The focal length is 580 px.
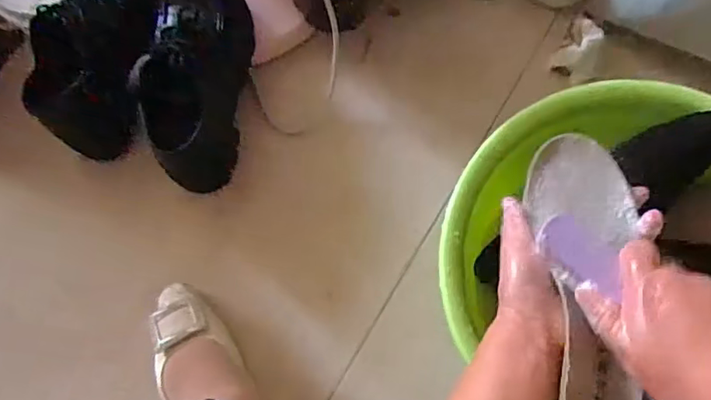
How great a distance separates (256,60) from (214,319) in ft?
1.054

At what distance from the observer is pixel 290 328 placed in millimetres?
638

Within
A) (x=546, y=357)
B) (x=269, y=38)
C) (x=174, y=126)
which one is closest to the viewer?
(x=546, y=357)

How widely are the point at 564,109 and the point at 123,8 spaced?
1.675ft

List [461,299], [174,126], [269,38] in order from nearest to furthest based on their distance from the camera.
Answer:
1. [461,299]
2. [174,126]
3. [269,38]

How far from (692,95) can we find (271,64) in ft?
1.553

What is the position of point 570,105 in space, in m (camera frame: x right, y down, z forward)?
(0.203, -0.088, 0.537)

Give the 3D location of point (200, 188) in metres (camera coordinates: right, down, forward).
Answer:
(-0.184, -0.012, 0.703)

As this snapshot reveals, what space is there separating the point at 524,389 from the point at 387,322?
309 millimetres

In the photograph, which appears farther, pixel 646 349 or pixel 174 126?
pixel 174 126

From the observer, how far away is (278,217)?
0.694 metres

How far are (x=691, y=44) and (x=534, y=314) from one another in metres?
0.436

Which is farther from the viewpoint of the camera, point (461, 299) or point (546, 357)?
point (461, 299)

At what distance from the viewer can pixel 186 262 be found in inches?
27.19

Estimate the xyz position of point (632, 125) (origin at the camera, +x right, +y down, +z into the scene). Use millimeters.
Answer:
(264, -70, 539)

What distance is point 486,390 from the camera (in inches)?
13.79

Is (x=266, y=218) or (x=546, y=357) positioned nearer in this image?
(x=546, y=357)

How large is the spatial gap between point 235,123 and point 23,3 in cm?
36.1

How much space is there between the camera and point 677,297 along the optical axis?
0.331 meters

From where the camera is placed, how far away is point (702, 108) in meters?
0.518

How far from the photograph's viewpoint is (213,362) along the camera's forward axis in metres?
0.610

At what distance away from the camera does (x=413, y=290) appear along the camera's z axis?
65.7cm

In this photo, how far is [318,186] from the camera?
0.696m
